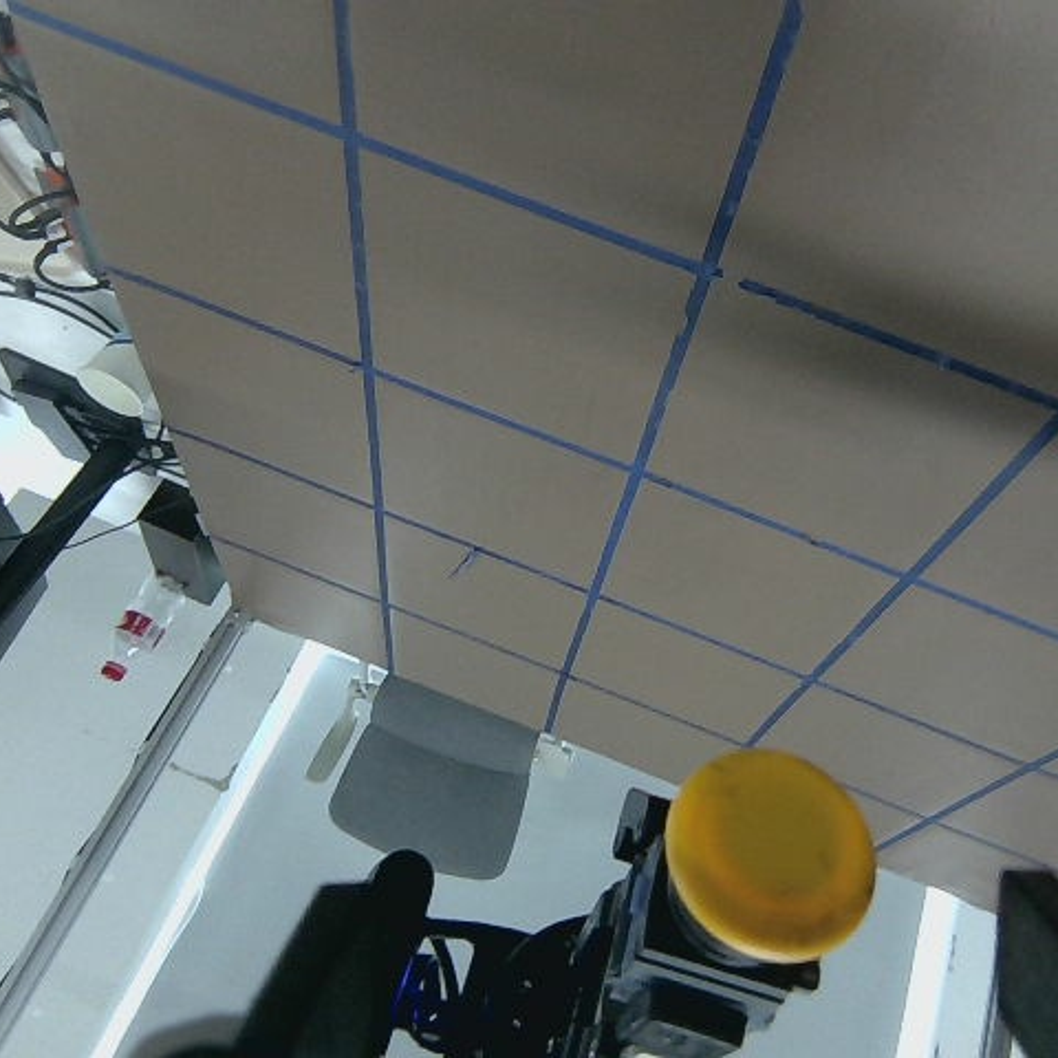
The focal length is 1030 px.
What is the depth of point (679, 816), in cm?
26.4
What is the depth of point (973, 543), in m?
0.78
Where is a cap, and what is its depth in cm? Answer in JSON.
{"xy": [774, 856], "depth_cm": 25.4}
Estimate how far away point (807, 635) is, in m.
0.98
